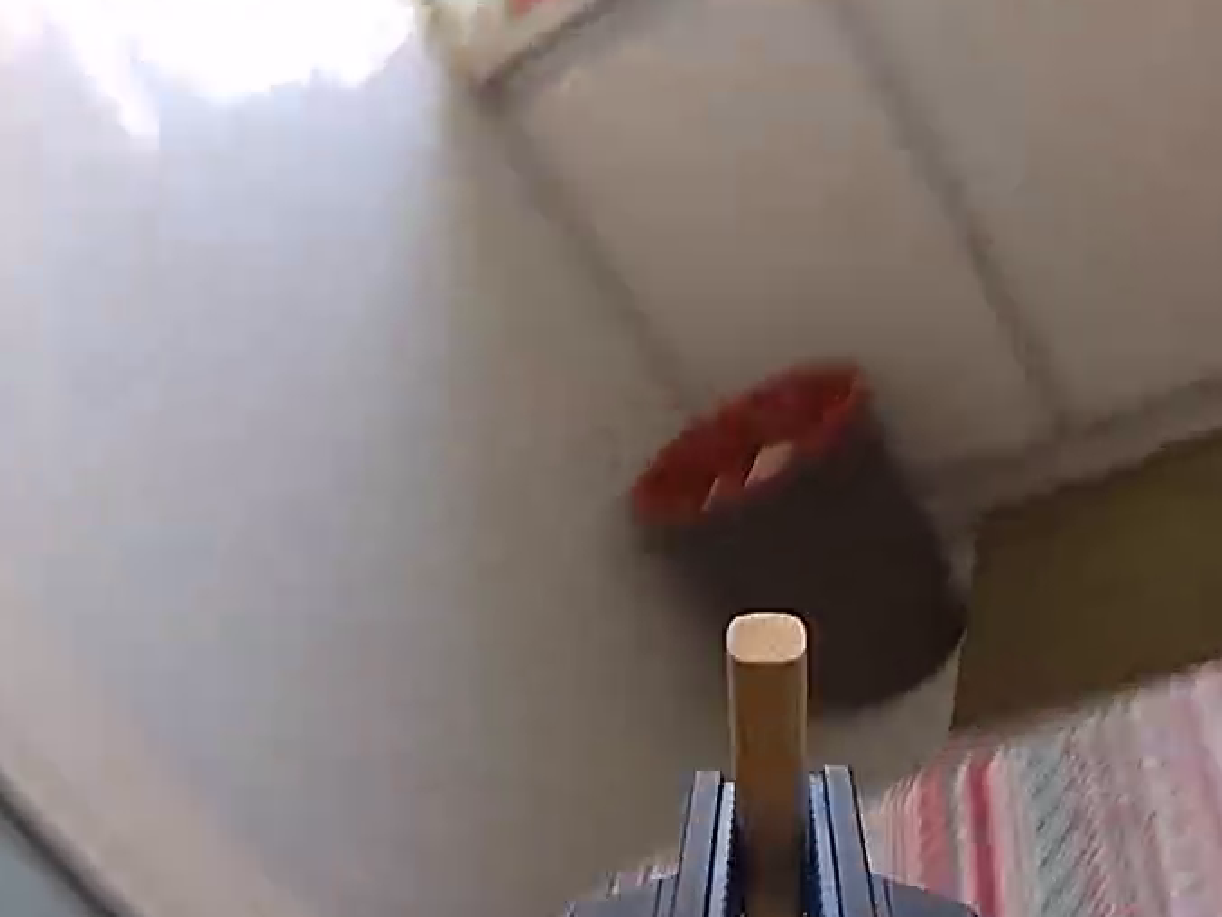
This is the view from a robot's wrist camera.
What's the physical length of the red-rimmed bin located at (x=778, y=502)? Tell me briefly.
Measured along its longest side, the red-rimmed bin located at (x=778, y=502) is about 361 mm.
Could you tell me whether the red-rimmed bin located at (x=778, y=502) would fit into a gap 140 mm wide? (Y/N)
N
